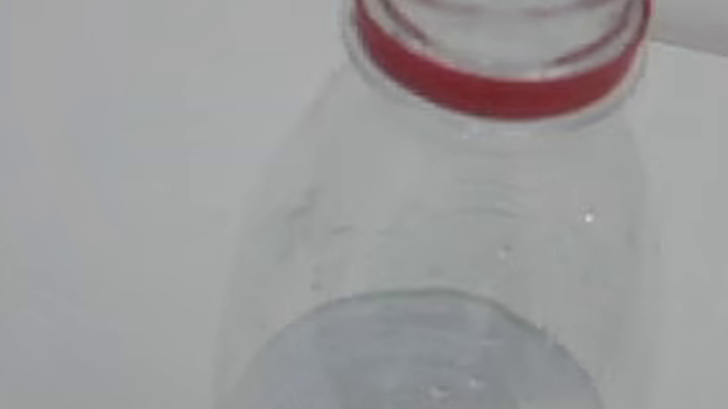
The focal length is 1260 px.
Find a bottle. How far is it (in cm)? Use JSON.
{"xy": [430, 361], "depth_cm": 16.2}
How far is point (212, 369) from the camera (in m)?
0.369
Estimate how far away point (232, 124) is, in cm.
43.0
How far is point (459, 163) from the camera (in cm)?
14.4
